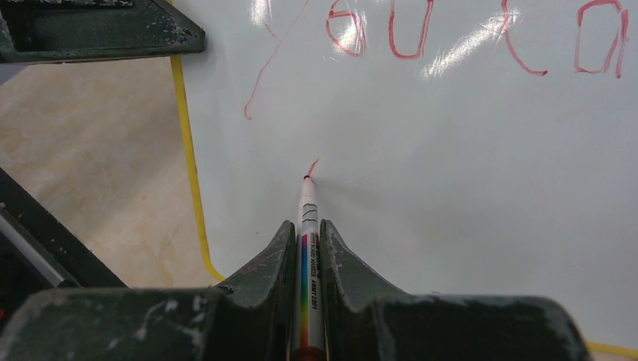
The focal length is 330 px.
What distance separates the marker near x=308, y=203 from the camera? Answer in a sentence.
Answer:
The distance from the camera to the marker near x=308, y=203 is 17.3 cm.
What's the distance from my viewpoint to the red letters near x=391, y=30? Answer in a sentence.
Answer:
The camera is separated from the red letters near x=391, y=30 by 16.2 cm.
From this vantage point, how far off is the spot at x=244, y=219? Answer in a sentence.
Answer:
The spot at x=244, y=219 is at a depth of 23.1 cm.
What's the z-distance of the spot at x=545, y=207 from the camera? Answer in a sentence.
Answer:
Looking through the camera, the spot at x=545, y=207 is about 18.3 cm away.
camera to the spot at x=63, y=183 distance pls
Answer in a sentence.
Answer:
Looking through the camera, the spot at x=63, y=183 is about 35.6 cm away.
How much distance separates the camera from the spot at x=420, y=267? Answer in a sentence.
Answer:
From the viewpoint of this photo, the spot at x=420, y=267 is 21.9 cm away.
